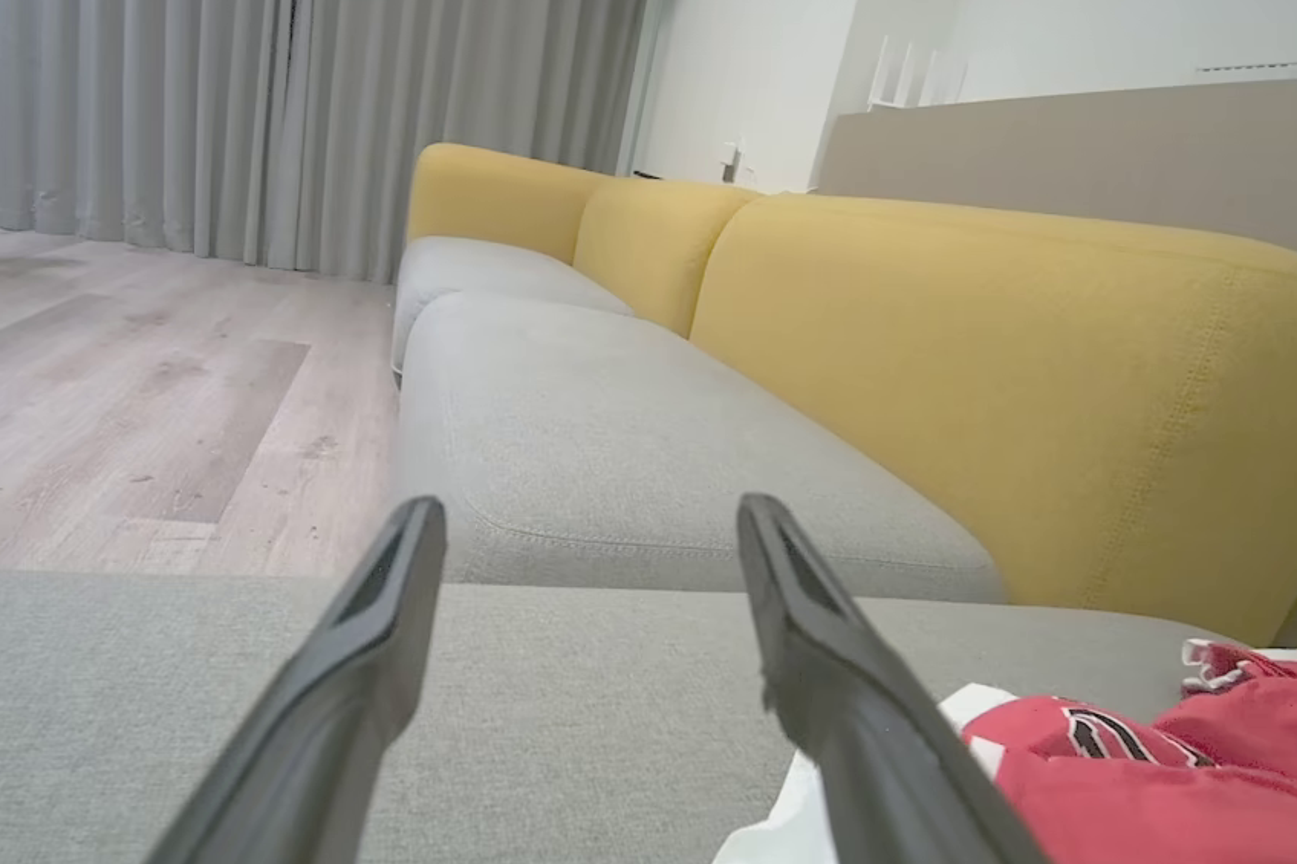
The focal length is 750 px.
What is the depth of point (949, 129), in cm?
141.1
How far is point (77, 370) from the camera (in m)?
1.647
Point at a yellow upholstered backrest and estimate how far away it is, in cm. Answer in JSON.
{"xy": [1106, 378], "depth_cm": 70.6}
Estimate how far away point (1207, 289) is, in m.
0.652
